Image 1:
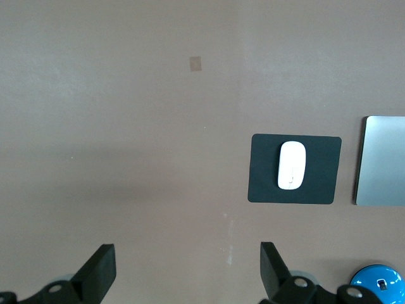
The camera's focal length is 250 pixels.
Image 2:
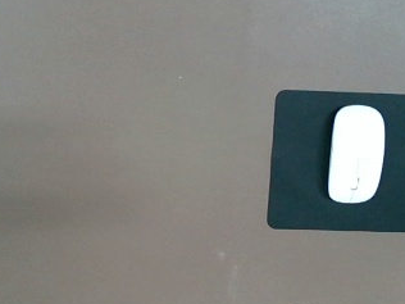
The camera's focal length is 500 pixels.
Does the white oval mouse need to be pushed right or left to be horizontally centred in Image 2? Left.
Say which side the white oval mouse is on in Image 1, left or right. Right.
